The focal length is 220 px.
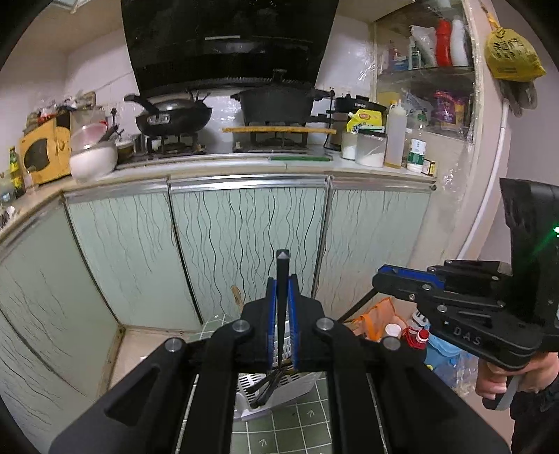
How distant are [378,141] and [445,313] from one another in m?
0.65

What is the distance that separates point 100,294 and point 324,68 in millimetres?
1521

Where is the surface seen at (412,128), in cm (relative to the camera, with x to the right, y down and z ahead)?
(50.7, -40.0, 63.7)

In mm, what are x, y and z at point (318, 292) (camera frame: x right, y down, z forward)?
(144, 223, 774)

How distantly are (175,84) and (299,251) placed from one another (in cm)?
96.1

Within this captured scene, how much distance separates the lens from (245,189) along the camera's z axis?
0.56m

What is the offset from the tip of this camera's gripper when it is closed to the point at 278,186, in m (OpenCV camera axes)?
(-0.002, -0.160, 0.439)

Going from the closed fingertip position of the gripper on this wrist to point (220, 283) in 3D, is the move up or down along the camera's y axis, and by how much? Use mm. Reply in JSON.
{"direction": "down", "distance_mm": 138}

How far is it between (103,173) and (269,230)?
1.873 feet

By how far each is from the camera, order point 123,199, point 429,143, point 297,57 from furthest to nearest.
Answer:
1. point 297,57
2. point 429,143
3. point 123,199

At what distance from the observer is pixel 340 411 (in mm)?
40

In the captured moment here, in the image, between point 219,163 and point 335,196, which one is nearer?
point 219,163

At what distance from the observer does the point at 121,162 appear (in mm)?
574

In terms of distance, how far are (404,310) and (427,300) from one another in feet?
2.93

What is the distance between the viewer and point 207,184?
0.54 meters

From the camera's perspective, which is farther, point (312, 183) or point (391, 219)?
point (391, 219)

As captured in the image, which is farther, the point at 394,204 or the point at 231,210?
the point at 394,204

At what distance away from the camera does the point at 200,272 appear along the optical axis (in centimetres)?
67.1

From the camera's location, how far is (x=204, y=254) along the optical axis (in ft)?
2.10

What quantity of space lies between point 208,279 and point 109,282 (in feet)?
1.41

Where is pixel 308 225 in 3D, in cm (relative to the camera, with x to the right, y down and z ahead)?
(8.6, -2.3, 64.0)

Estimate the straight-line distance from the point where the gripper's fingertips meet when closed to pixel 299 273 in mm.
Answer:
612

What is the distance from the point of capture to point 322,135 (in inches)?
39.93

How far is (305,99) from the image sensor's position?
0.67m

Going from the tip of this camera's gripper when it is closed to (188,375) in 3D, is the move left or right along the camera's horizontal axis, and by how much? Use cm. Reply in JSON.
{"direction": "left", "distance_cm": 3.2}

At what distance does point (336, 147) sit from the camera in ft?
2.89

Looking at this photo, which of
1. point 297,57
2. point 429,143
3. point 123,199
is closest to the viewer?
point 123,199
